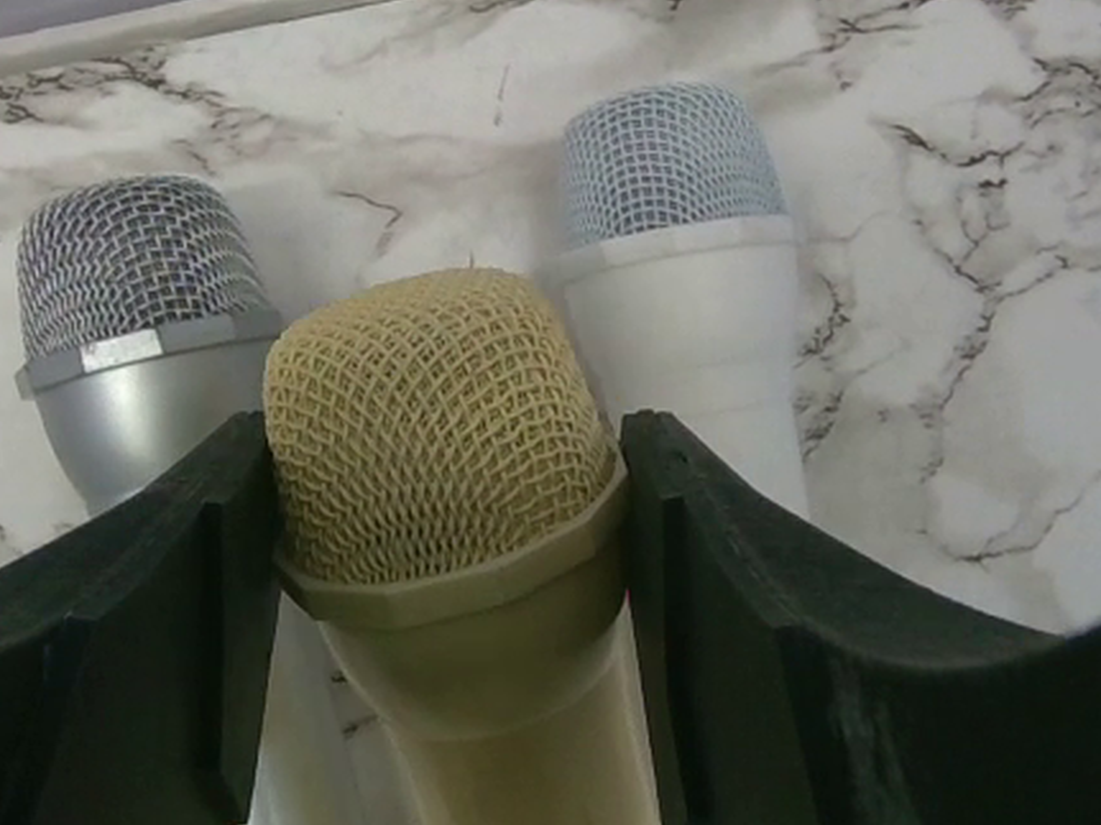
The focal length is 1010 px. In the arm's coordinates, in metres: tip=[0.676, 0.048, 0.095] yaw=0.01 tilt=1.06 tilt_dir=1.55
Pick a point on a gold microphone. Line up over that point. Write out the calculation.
Gold microphone: pixel (443, 453)
Going straight down, the gripper lands at: (458, 436)
Error right in the picture: about -0.002 m
Error up in the picture: about -0.004 m
Picture right, in the arm's axes = (cos(yaw), sin(yaw)) = (cos(0.01), sin(0.01)) = (1.000, 0.010)
Picture up, in the arm's axes = (-sin(yaw), cos(yaw)) = (-0.010, 1.000)
Move = error right * picture right + error up * picture up = -0.002 * (1.000, 0.010) + (-0.004) * (-0.010, 1.000) = (-0.002, -0.004) m
New position = tip + move = (0.676, 0.048) + (-0.002, -0.004) = (0.674, 0.044) m
Distance to move = sqrt((-0.002)^2 + (-0.004)^2) = 0.004 m
Already lined up (within 0.02 m)? 0.004 < 0.02, so yes
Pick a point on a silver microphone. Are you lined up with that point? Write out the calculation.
Silver microphone: pixel (136, 325)
Going straight down, the gripper lands at: (458, 436)
Error right in the picture: about -0.055 m
Error up in the picture: about 0.021 m
Picture right, in the arm's axes = (cos(yaw), sin(yaw)) = (cos(0.01), sin(0.01)) = (1.000, 0.010)
Picture up, in the arm's axes = (-sin(yaw), cos(yaw)) = (-0.010, 1.000)
Move = error right * picture right + error up * picture up = -0.055 * (1.000, 0.010) + 0.021 * (-0.010, 1.000) = (-0.055, 0.020) m
New position = tip + move = (0.676, 0.048) + (-0.055, 0.020) = (0.621, 0.068) m
Distance to move = sqrt((-0.055)^2 + 0.020^2) = 0.059 m
Lined up (within 0.02 m)? 0.059 >= 0.02, so no
